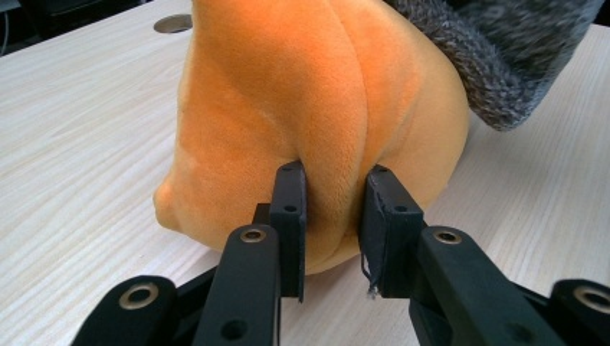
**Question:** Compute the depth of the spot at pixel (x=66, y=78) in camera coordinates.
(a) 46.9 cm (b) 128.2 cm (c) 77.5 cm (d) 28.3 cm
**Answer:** d

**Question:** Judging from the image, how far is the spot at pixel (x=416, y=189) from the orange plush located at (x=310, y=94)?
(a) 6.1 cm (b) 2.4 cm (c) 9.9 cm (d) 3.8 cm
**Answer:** a

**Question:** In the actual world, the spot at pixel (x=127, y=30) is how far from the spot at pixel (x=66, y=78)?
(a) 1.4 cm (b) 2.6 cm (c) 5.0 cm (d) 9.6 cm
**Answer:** d

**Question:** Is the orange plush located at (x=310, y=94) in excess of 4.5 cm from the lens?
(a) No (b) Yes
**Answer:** b

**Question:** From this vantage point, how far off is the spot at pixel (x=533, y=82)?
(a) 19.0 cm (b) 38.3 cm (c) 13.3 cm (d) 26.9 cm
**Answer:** c

